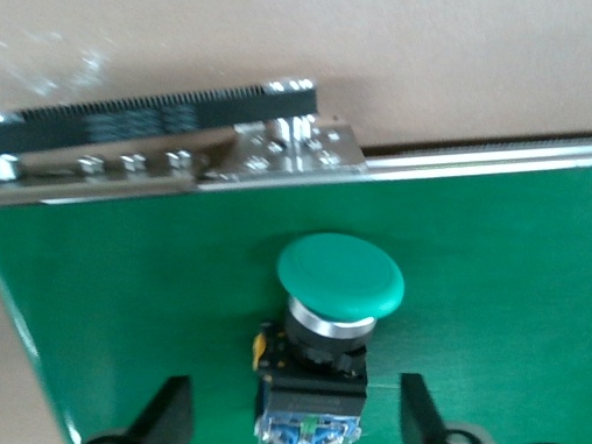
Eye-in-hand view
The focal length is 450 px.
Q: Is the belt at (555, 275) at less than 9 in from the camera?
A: yes
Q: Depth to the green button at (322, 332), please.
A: 14.8 cm
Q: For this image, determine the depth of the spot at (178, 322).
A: 16.8 cm
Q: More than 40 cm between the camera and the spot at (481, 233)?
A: no
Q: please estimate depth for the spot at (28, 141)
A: 14.8 cm
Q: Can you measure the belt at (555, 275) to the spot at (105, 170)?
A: 16.2 cm
